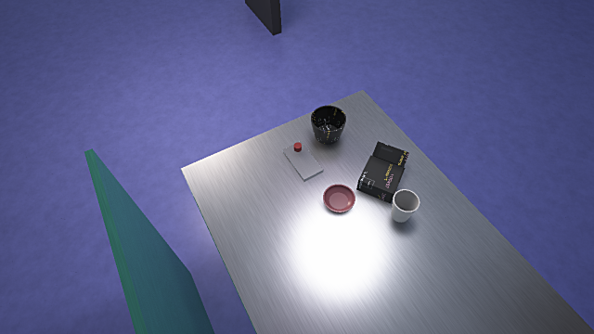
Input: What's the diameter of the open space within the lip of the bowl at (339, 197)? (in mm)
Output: 85
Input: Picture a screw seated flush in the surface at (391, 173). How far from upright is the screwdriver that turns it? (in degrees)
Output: 0
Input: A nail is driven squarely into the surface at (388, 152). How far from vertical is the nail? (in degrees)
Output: 33
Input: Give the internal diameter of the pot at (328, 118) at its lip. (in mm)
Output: 103
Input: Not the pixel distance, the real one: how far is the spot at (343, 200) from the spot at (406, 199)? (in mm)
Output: 171
